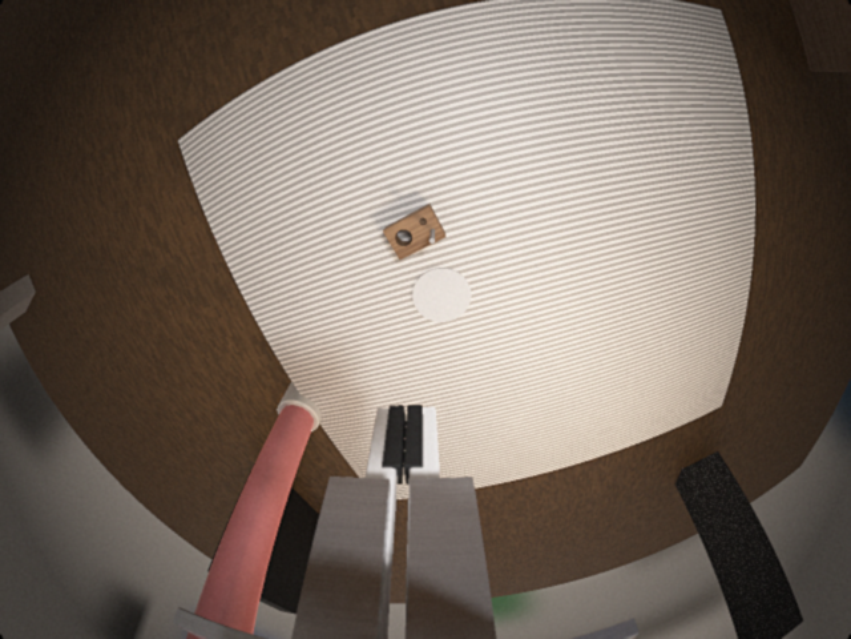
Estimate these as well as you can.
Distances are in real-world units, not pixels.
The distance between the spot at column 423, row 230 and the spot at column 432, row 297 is 110 mm.
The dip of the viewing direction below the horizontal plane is 62°.
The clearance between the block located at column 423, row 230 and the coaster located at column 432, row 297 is 39 mm.
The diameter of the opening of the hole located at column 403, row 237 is 23 mm.
